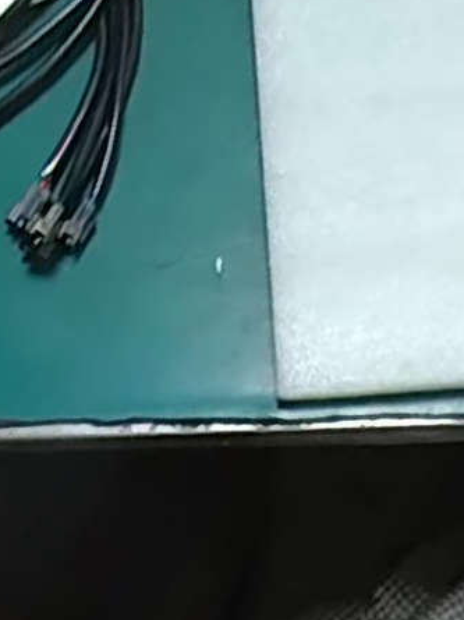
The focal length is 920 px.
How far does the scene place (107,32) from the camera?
387 millimetres

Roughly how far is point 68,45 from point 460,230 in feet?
0.60

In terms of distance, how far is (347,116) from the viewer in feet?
1.18

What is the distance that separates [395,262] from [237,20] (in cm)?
12.7

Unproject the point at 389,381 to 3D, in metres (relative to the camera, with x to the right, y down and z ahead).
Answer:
(0.056, 0.025, 0.322)

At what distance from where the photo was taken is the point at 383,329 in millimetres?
328

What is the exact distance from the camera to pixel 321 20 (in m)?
0.37

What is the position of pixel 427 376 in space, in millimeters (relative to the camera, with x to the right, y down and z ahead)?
(70, 23, 321)

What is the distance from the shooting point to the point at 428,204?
1.125 ft

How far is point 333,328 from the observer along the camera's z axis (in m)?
0.33

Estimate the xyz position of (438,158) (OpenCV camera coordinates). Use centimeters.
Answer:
(8.1, -6.0, 34.9)

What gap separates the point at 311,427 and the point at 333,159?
0.340 feet

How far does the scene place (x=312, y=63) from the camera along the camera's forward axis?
36.8cm

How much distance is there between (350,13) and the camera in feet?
1.23

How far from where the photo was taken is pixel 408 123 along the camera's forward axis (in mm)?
355
